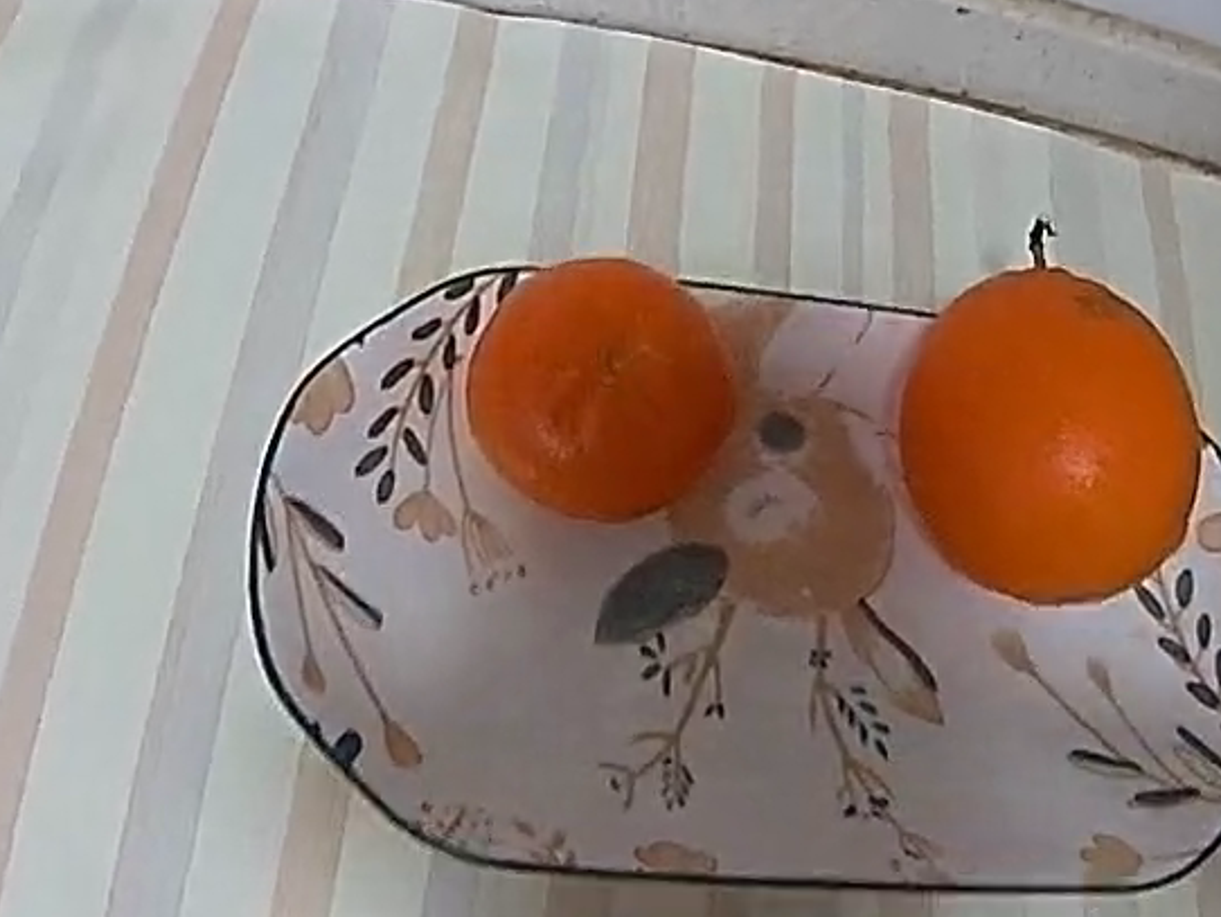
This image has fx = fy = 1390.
If a scanner read the photo column by column starting from the right, which would it reach first: the larger orange near (x=1048, y=435) or the mandarin near (x=604, y=390)?

the larger orange

Moving the larger orange near (x=1048, y=435) away from the photo's centre by pulling: which side is the puller on, left or right?

right

Does the part of the floral oval plate near (x=942, y=785) lie within pixel columns width / 2 to width?

yes

